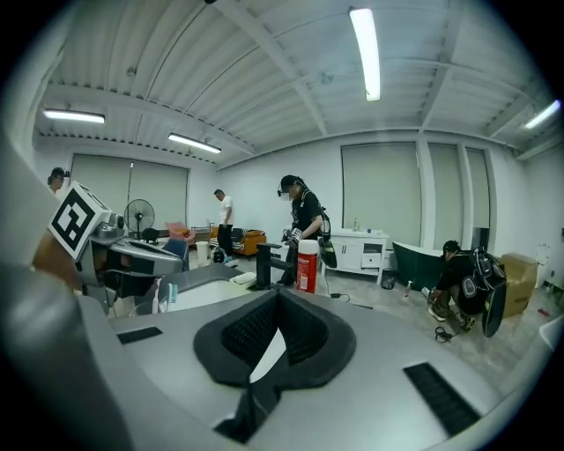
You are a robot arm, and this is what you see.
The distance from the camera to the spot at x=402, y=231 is 1975 mm.
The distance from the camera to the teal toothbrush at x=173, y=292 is 176 mm.
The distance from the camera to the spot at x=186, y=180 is 3625 mm.
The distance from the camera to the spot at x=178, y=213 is 3531 mm.
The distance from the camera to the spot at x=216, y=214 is 4481 mm.
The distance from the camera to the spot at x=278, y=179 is 3169 mm.
